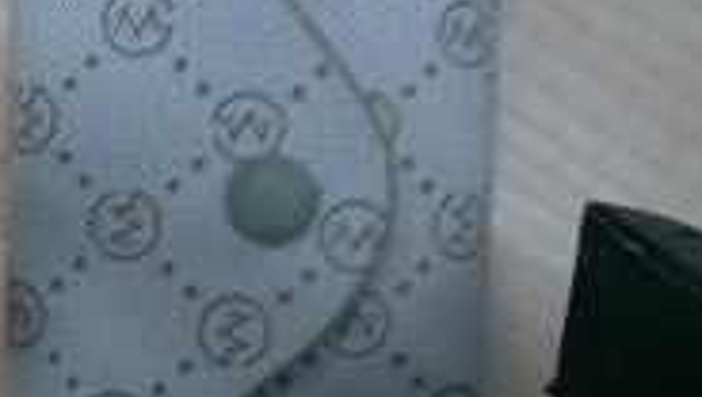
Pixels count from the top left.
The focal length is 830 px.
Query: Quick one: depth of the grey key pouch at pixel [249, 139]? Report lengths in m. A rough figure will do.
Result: 0.10 meters
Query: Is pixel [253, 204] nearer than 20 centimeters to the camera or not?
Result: Yes
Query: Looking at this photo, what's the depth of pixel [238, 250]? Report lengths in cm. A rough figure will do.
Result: 10 centimeters
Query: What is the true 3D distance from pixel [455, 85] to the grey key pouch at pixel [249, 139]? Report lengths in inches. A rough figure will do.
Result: 1 inch
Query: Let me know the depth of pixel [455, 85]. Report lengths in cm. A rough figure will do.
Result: 11 centimeters
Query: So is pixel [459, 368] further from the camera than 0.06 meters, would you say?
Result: Yes
